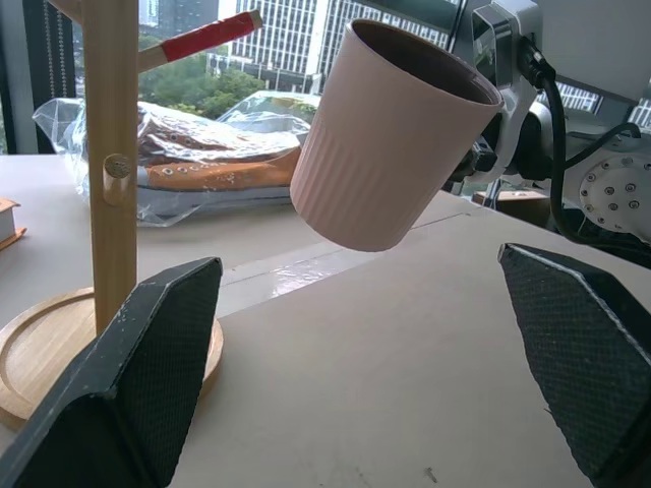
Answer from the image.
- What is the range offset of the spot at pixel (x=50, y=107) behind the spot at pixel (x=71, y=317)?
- The gap is 0.151 m.
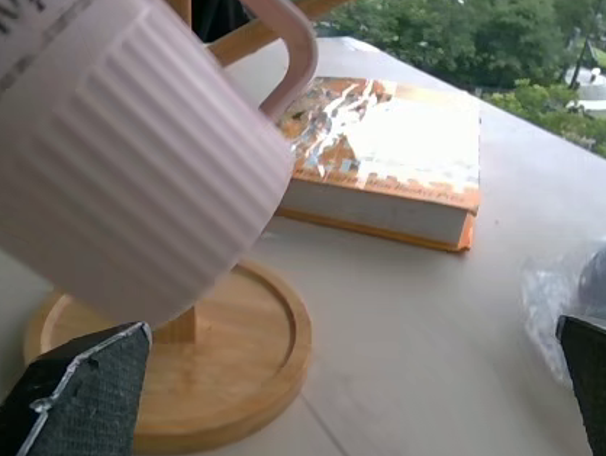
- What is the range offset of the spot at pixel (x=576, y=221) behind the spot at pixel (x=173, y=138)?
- The gap is 0.217 m.
